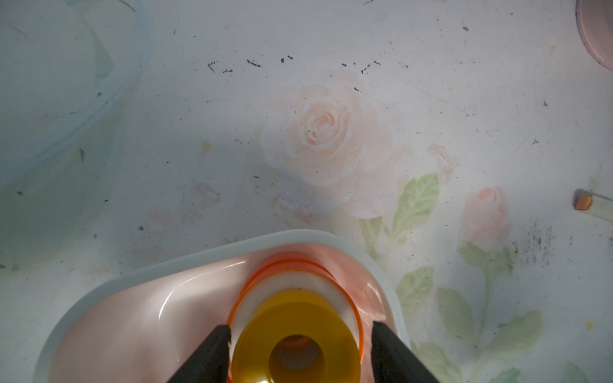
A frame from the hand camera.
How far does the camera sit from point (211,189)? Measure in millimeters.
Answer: Estimated at 154 millimeters.
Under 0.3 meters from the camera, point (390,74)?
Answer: yes
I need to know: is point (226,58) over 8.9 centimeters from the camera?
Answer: yes
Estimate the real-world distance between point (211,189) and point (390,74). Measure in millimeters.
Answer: About 159 millimeters.
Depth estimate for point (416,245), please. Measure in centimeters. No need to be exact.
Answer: It's about 17 centimeters away.
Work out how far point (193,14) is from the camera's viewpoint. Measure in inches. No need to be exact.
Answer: About 6 inches.
